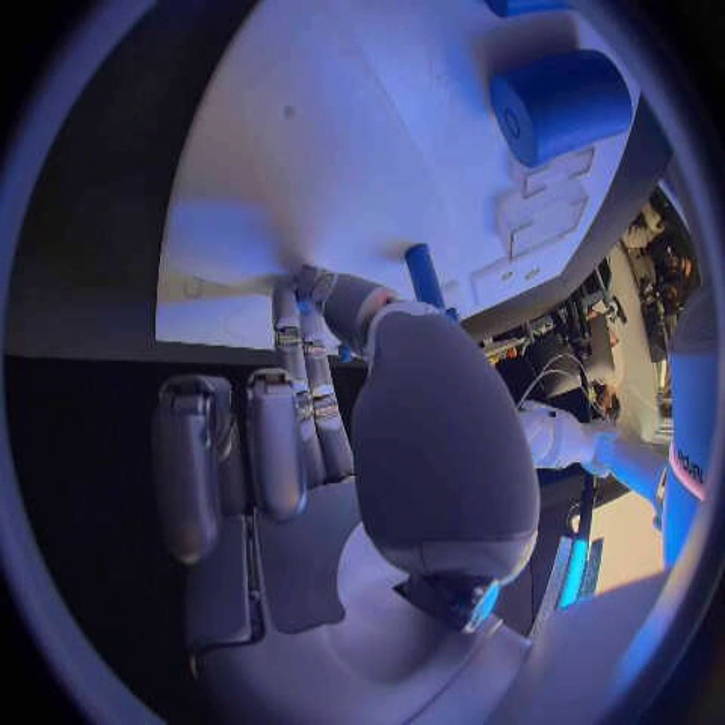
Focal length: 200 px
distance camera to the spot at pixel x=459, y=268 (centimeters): 17.2
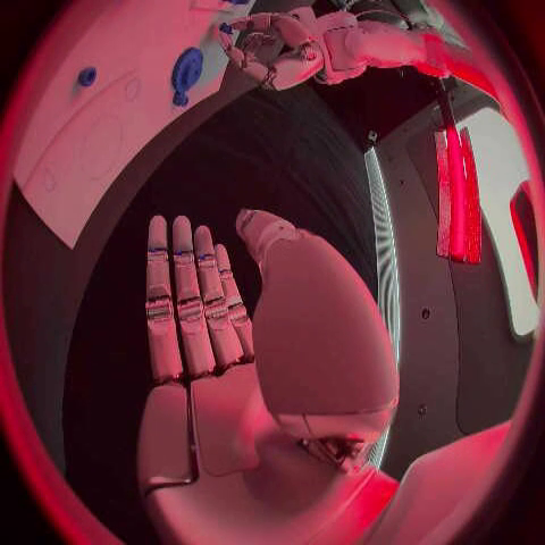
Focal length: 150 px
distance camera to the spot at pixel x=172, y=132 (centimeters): 21.3
